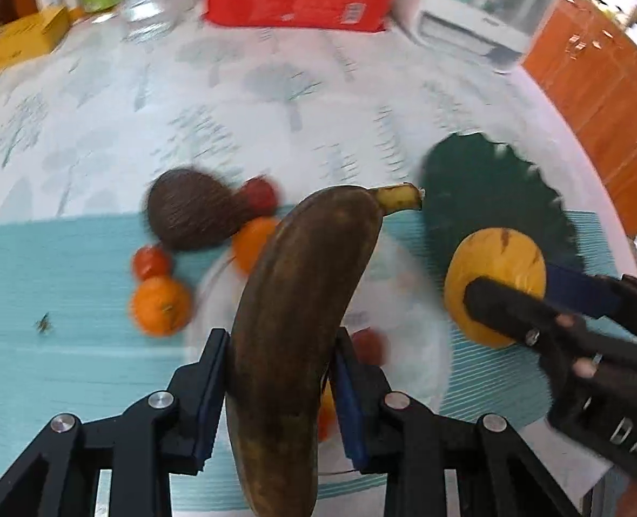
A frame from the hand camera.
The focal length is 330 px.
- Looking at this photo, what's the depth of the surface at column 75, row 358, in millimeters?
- The depth of the surface at column 75, row 358 is 183 mm.
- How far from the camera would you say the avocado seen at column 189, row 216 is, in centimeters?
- From the viewpoint of this photo, the avocado seen at column 189, row 216 is 19.7 cm away.
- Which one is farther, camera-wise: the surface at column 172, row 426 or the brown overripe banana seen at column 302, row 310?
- In terms of distance to the camera, between the surface at column 172, row 426 and the brown overripe banana seen at column 302, row 310 the larger belongs to the brown overripe banana seen at column 302, row 310.
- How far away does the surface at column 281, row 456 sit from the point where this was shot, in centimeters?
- The surface at column 281, row 456 lies at roughly 9.1 cm from the camera.
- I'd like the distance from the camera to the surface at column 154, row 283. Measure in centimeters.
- The surface at column 154, row 283 has a depth from the camera of 19.1 cm.
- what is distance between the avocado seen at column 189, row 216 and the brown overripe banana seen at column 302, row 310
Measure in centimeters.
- distance from the avocado seen at column 189, row 216 to the brown overripe banana seen at column 302, row 310 is roughly 13.1 cm
